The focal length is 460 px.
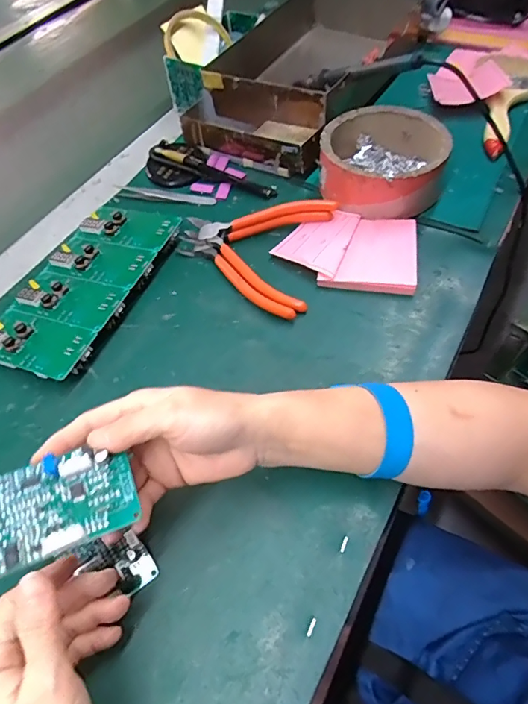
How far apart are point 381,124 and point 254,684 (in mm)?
501

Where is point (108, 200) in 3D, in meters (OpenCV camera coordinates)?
(-0.170, -0.165, 0.504)

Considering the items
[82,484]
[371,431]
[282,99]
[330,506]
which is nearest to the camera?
[82,484]

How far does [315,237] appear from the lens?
438 millimetres

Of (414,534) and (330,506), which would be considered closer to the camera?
(330,506)

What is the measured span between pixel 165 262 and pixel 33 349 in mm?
144

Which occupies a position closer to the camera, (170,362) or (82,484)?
(82,484)

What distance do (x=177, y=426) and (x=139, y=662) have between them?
14.8 centimetres

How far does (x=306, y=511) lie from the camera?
0.309 meters

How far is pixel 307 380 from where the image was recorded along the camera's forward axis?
366mm

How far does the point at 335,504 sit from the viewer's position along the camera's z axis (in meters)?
0.310

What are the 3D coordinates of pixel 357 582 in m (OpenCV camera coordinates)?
(0.056, 0.139, 0.278)

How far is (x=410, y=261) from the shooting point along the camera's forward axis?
1.355ft

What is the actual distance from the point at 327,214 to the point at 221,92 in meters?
0.207

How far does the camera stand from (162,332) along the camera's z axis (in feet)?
1.326

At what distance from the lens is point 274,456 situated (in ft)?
0.917

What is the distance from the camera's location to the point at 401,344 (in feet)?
1.248

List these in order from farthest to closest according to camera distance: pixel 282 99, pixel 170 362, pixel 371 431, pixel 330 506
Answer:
pixel 282 99, pixel 170 362, pixel 330 506, pixel 371 431

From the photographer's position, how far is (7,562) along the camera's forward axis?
22.6 centimetres

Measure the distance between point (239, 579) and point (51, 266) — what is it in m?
0.327

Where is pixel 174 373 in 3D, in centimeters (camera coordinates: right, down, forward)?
(-7.4, 1.7, 37.8)

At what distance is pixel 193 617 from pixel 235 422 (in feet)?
0.427
